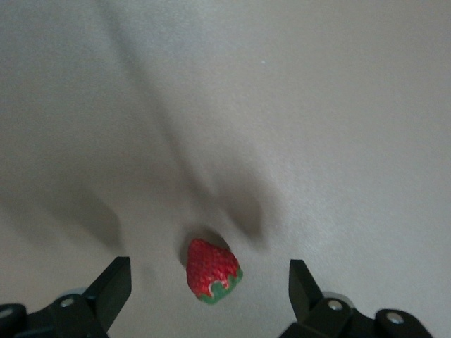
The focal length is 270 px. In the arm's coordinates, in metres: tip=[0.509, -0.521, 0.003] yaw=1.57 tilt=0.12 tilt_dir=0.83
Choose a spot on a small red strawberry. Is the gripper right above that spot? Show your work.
Small red strawberry: pixel (212, 272)
Where the gripper would land: (210, 275)
Offset right in the image ≈ 0.001 m
Offset up in the image ≈ 0.007 m
Image right, in the arm's axes = (cos(yaw), sin(yaw)) = (cos(1.57), sin(1.57)) = (0.001, 1.000)
Image up, in the arm's axes = (-sin(yaw), cos(yaw)) = (-1.000, 0.001)
Move = offset right × image right + offset up × image up = 0.001 × (0.001, 1.000) + 0.007 × (-1.000, 0.001) = (-0.007, 0.001) m
Target = tip + move = (0.509, -0.521) + (-0.007, 0.001) = (0.502, -0.520) m
Length of the move = √((-0.007)² + 0.001²) = 0.007 m
Lined up (within 0.02 m)? 0.007 < 0.02, so yes
